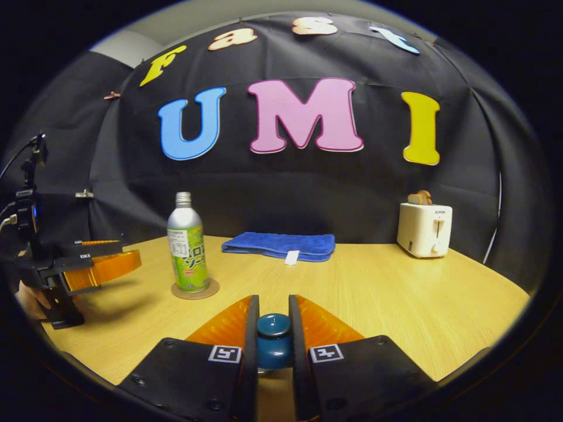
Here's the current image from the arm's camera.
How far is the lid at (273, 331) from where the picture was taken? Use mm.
88 millimetres.
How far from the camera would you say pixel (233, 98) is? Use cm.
54.4 centimetres.
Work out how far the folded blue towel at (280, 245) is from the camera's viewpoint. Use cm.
60.4 centimetres.
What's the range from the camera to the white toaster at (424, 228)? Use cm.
40.7 centimetres.
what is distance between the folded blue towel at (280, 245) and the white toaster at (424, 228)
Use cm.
45.3 centimetres.
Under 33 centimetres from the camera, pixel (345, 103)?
No.
